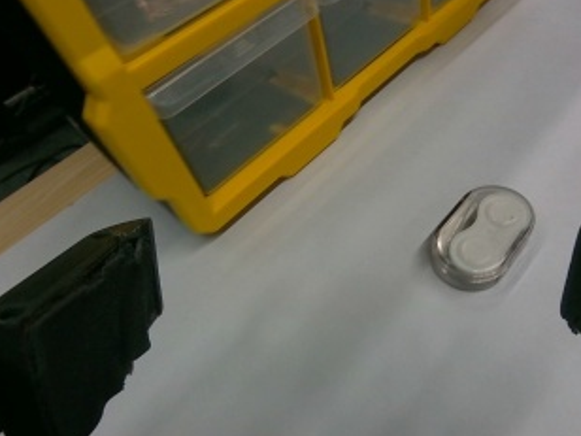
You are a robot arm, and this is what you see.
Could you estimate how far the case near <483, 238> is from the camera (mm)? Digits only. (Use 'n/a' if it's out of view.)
205

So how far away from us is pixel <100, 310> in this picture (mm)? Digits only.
70

